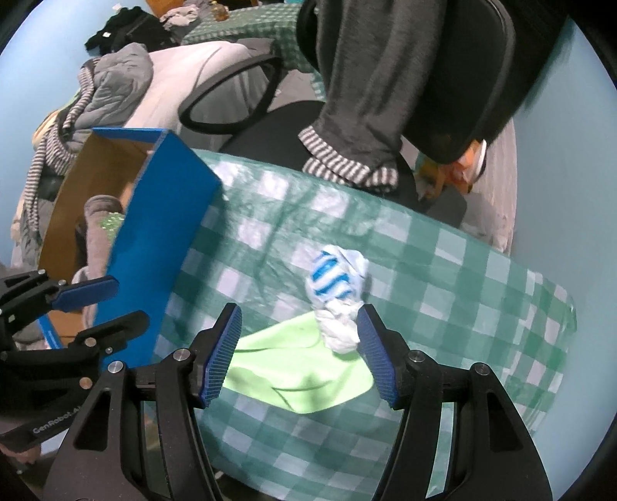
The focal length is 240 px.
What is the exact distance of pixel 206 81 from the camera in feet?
1.444

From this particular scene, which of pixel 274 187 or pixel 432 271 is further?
pixel 274 187

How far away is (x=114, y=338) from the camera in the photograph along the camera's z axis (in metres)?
0.098

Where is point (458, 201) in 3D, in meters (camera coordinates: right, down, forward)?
(0.242, -0.073, 0.297)

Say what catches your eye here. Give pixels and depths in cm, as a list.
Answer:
- desk (463, 278): 20.6 cm
- pale green cloth (293, 370): 21.6 cm

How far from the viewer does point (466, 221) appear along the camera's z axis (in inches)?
20.03

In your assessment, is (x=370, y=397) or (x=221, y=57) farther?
(x=221, y=57)

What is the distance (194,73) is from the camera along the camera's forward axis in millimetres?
734

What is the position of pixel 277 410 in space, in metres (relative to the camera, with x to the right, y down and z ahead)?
(-0.023, 0.172, 0.211)

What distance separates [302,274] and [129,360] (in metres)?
0.229

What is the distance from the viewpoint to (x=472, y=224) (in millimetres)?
498

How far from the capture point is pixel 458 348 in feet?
0.629

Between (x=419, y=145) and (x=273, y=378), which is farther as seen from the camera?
(x=419, y=145)

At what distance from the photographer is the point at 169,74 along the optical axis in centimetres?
78.4

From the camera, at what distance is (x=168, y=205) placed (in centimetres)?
20.9

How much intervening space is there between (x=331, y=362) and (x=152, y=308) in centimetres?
20.5

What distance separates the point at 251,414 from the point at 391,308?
19.0 centimetres

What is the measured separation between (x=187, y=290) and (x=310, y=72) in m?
1.507
